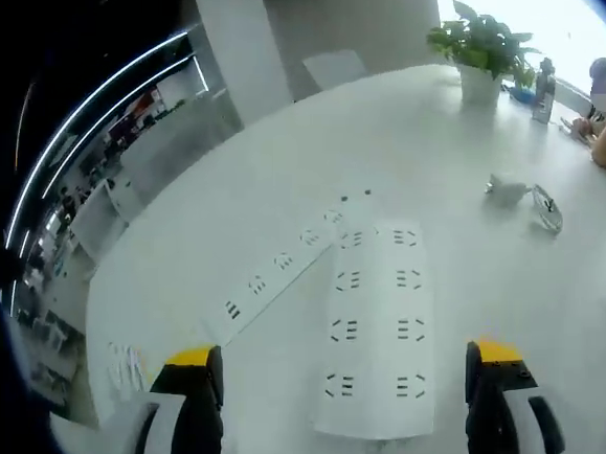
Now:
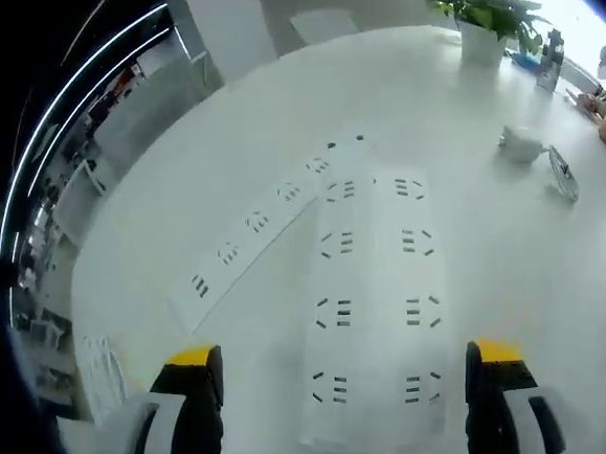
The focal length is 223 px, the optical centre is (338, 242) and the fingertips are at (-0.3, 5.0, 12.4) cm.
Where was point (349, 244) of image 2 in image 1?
[356, 281]
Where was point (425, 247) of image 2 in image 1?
[414, 283]
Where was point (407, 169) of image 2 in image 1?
[404, 221]
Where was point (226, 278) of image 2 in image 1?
[256, 305]
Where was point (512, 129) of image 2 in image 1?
[498, 176]
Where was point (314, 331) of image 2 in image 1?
[329, 343]
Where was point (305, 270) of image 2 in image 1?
[323, 300]
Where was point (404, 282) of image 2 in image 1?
[397, 309]
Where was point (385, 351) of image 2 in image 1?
[381, 358]
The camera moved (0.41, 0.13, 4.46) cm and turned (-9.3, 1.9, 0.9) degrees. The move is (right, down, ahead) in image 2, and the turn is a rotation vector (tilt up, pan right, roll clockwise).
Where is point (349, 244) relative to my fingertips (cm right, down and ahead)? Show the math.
Same point in image 1: (356, 281)
Lens distortion: small
Corrected for the turn = (356, 281) rotated by (9.3, -1.9, -0.9) degrees = (349, 244)
Shift in x = 349 - 349 = 0 px, too small to triangulate
Depth: about 15.8 cm
Right of the camera = (x - centre x) * depth / focal length = (349 - 338) * 15.8 / 223 = 0.8 cm
Down from the camera = (y - centre y) * depth / focal length = (244 - 242) * 15.8 / 223 = 0.1 cm
From the fingertips = (right, down, depth) - fingertips = (0.8, 0.1, 15.8) - (-0.3, 5.0, 12.4) = (1.1, -4.9, 3.4) cm
Would closing now pinch that exact spot? no
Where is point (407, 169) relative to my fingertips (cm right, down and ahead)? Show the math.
Same point in image 1: (404, 221)
Lens distortion: too large to triangulate
Depth: about 19.0 cm
Right of the camera: about 6.3 cm
Down from the camera: about -6.7 cm
From the fingertips = (right, down, depth) - fingertips = (6.3, -6.7, 19.0) - (-0.3, 5.0, 12.4) = (6.6, -11.7, 6.6) cm
Would closing now pinch that exact spot? no
